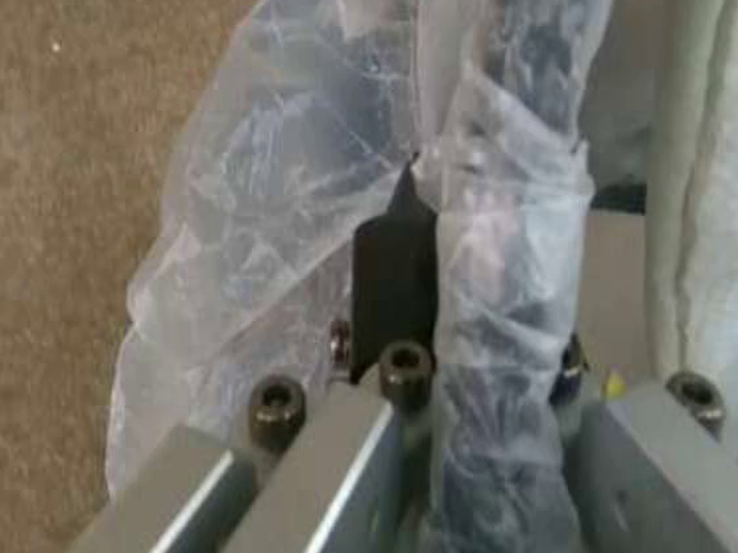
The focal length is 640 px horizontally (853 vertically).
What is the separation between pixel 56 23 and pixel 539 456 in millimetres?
438

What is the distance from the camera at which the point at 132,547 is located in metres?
0.073

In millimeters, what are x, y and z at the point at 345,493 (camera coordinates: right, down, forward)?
(-3, 20, 81)

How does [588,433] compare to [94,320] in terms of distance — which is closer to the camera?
[588,433]

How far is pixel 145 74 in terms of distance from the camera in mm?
425

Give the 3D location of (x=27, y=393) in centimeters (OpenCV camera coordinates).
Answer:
(-18.3, 4.7, 35.0)

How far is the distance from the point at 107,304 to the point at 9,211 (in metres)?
0.076

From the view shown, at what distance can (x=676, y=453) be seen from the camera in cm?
8.2

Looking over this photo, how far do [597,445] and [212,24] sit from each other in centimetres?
41.1

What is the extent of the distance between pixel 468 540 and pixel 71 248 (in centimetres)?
34.7

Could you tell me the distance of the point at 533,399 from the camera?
8.9 centimetres

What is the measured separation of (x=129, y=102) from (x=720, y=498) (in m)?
0.408

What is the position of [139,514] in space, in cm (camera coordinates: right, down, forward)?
(-2.7, 2.1, 7.7)

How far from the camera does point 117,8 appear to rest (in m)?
0.440

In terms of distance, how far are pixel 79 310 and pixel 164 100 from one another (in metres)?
0.117

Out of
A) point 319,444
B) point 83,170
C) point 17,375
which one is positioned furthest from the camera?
point 83,170

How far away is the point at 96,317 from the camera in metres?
0.369

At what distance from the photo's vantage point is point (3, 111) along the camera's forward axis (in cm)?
40.1

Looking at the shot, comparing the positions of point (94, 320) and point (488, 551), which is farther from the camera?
point (94, 320)

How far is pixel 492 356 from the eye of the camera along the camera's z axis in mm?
89

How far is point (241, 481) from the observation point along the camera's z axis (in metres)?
0.087

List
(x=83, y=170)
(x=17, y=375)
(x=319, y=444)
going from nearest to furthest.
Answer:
1. (x=319, y=444)
2. (x=17, y=375)
3. (x=83, y=170)
